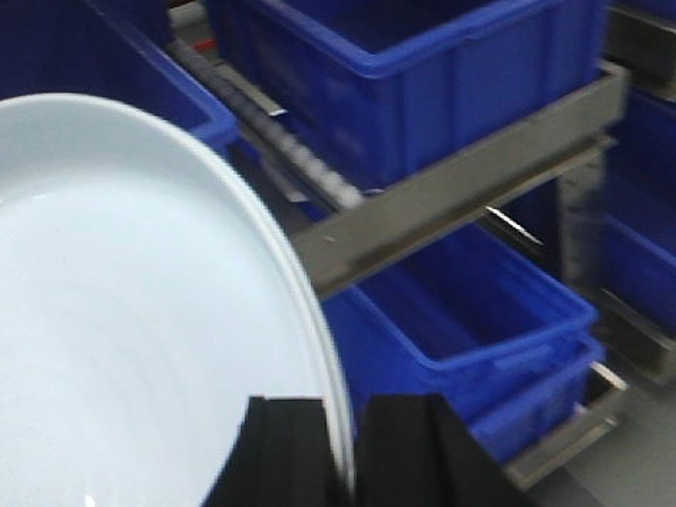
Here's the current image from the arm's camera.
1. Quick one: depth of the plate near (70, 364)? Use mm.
196 mm.
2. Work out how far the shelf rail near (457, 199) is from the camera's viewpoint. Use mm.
821 mm.
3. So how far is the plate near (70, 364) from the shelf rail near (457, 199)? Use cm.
66.7 cm.
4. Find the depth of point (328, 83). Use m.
0.778 m.
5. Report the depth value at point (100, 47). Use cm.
93.4 cm.
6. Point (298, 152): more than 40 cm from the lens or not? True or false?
True.
